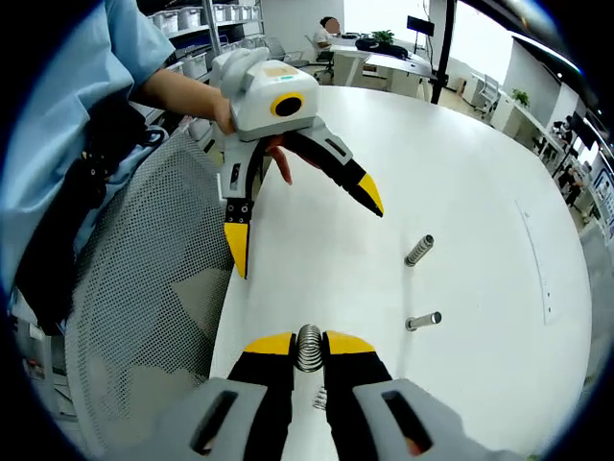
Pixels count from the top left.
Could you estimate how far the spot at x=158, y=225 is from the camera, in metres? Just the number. 0.193
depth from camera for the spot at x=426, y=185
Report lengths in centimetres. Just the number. 30.3
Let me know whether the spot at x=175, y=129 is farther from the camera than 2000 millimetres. No
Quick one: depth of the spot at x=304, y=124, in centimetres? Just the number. 17.3
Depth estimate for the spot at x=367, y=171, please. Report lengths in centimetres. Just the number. 31.9
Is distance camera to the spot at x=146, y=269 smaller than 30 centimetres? Yes
